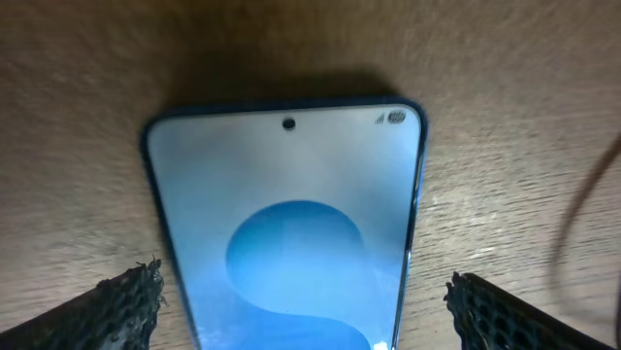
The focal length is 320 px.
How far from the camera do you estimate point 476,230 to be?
4.89 inches

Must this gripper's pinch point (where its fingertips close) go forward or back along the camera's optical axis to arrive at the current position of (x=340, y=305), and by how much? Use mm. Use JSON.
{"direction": "forward", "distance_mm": 22}

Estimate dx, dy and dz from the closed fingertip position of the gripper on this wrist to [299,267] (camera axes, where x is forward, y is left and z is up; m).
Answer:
(0.012, 0.003, 0.003)

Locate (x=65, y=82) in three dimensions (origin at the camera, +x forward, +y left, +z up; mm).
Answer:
(83, 65, 25)

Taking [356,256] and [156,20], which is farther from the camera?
[356,256]

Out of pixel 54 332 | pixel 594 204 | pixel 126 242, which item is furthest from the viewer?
pixel 594 204

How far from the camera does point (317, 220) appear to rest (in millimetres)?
100

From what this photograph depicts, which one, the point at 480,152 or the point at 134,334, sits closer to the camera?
the point at 134,334

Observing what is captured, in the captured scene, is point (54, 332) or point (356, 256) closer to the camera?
point (54, 332)

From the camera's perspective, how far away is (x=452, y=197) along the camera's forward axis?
0.116 meters

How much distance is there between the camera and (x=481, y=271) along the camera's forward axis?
0.134m

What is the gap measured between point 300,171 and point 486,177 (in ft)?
0.231

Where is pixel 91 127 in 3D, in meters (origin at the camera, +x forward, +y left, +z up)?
(0.088, 0.062, 0.014)

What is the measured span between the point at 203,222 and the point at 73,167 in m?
0.041

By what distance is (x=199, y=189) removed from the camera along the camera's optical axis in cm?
9.1

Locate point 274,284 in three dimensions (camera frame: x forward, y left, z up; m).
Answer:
(0.109, 0.013, -0.037)

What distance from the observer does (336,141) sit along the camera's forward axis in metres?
0.091

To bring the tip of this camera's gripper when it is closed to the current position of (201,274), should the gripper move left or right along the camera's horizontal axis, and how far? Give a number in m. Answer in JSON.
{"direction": "left", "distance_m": 0.035}

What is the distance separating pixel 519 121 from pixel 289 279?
0.096 m

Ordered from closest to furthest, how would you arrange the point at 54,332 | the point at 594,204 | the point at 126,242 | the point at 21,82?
the point at 54,332, the point at 21,82, the point at 126,242, the point at 594,204

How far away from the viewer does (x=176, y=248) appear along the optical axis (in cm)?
9.8

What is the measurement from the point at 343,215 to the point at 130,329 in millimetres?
69

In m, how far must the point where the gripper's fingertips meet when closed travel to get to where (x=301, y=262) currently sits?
0.012

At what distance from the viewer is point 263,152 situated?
8.9 centimetres

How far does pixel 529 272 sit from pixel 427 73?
0.105 metres

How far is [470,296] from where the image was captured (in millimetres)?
91

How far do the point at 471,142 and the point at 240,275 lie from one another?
0.297 feet
